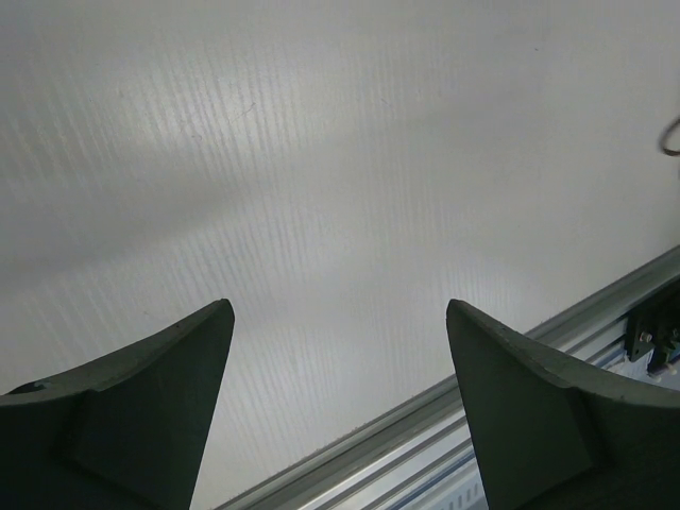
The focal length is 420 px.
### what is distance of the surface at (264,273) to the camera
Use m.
0.22 m.

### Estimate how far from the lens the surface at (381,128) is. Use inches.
9 in.

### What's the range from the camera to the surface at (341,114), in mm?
215 mm.

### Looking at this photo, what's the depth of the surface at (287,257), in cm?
22 cm.

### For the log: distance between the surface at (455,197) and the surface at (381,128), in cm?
7 cm.

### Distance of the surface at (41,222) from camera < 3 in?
No.

